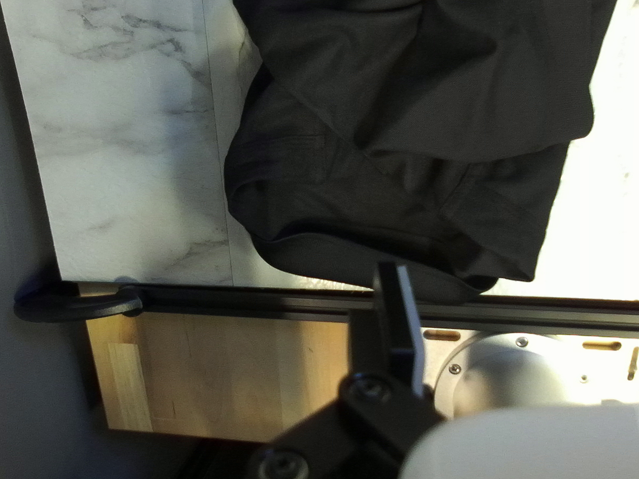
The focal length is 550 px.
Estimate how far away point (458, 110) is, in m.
0.328
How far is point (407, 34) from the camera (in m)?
0.335
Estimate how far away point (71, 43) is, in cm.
40.0
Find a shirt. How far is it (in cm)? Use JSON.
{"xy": [448, 123], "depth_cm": 33.2}
